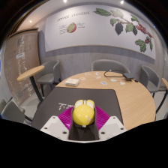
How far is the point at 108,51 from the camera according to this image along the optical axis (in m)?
1.146

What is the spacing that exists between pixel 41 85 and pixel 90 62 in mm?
1270

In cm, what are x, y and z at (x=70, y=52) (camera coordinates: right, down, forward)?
(-29.4, -70.3, 132.2)

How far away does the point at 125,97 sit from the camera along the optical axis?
23.1 centimetres

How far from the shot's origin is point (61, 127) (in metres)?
0.071

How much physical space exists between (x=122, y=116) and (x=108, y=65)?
1.044 meters

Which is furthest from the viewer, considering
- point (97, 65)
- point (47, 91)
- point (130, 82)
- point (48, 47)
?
point (47, 91)

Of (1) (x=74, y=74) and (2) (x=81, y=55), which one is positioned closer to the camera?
(2) (x=81, y=55)

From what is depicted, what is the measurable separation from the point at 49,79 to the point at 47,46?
894 millimetres

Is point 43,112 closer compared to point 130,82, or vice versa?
point 43,112

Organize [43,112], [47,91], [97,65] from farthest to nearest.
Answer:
1. [47,91]
2. [97,65]
3. [43,112]

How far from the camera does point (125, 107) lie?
188 mm

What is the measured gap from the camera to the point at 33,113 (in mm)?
961

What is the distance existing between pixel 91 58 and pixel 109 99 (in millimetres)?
1234

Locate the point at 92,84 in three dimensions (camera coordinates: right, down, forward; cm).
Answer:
(4.4, 0.3, 34.1)

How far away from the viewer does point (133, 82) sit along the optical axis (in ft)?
1.117

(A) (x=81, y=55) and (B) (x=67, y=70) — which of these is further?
(B) (x=67, y=70)

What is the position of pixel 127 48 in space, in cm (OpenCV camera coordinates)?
(89.3, -72.2, 95.9)

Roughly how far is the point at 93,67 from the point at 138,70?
1.222 meters

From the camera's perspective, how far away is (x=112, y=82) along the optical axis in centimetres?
35.3

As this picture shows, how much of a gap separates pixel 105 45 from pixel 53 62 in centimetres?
131.0

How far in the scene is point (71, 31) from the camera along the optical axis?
102.5 centimetres

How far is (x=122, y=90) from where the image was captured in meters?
0.278
